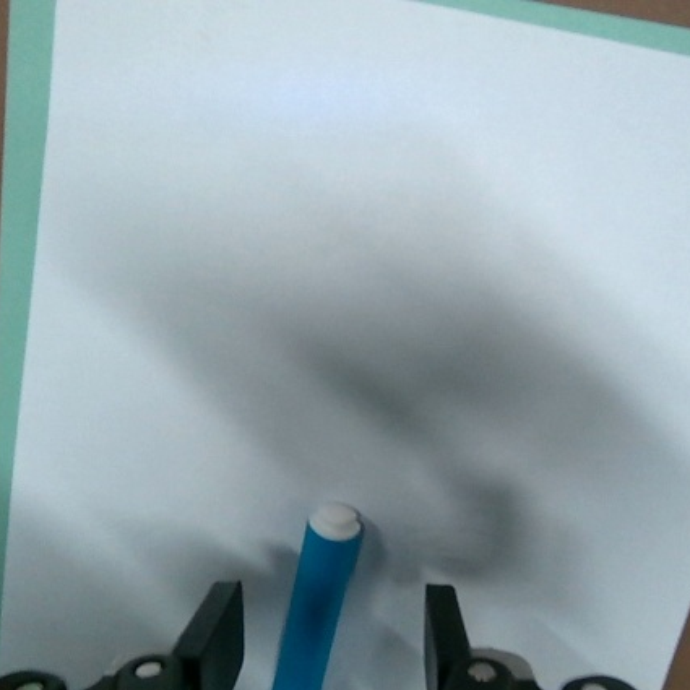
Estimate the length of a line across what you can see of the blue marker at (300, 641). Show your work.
Actual size: about 1.5 cm
Opposite edges: (282, 637), (330, 648)
Size in the image = sqrt((330 - 282)^2 + (648 - 637)^2) = 49 px
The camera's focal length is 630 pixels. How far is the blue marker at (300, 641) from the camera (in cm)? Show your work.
Depth = focal length * actual size / size in the image = 630 * 1.5 / 49 = 19.3 cm
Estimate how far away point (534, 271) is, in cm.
17.0
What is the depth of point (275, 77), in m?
0.17
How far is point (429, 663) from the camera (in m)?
0.14
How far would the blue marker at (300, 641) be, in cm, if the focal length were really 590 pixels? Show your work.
Depth = focal length * actual size / size in the image = 590 * 1.5 / 49 = 18.1 cm
